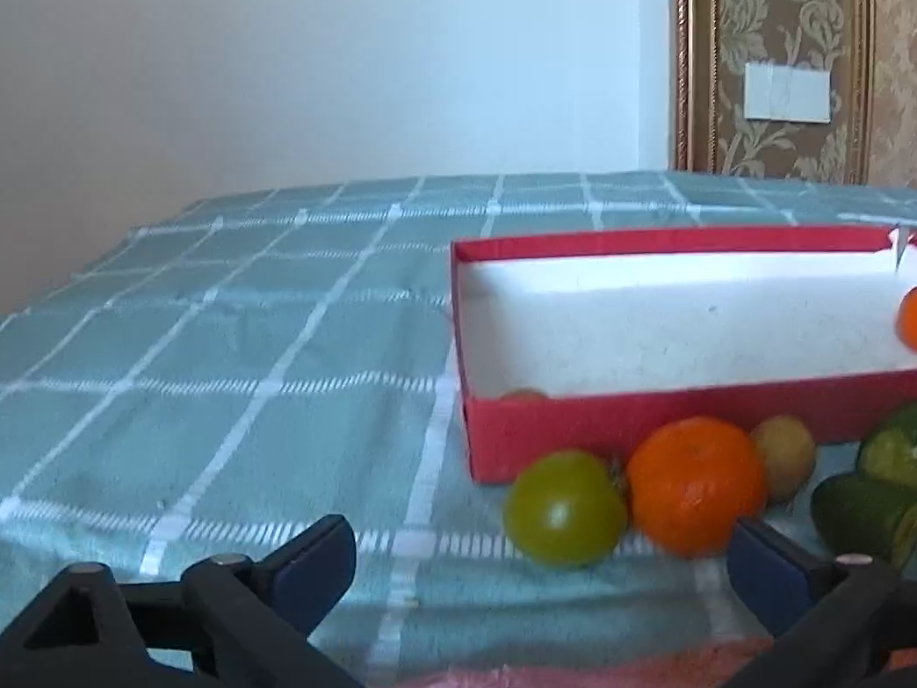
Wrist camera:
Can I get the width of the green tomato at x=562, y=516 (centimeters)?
3.3 centimeters

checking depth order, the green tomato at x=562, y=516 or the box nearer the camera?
The green tomato

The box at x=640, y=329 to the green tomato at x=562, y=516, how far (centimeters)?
17.4 centimeters

